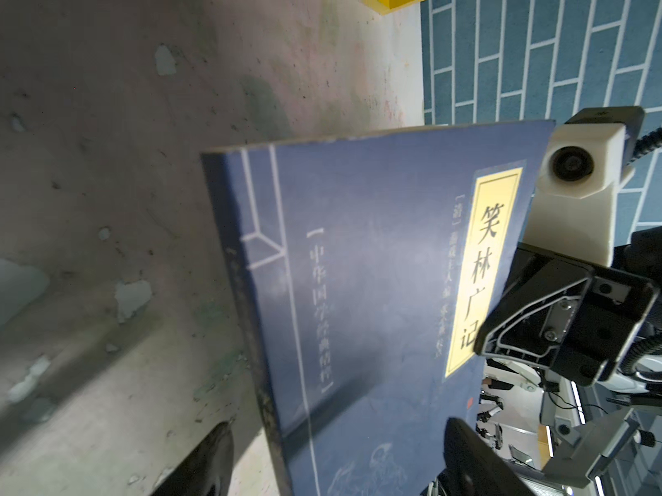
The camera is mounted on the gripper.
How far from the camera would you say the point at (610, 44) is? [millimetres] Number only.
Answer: 462
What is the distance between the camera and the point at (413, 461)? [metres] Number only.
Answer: 0.132
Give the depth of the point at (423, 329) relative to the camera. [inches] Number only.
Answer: 4.2
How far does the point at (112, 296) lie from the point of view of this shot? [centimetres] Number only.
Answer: 10.8
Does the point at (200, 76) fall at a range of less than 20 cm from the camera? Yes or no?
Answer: yes
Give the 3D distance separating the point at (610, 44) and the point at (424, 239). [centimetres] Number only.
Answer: 63.5
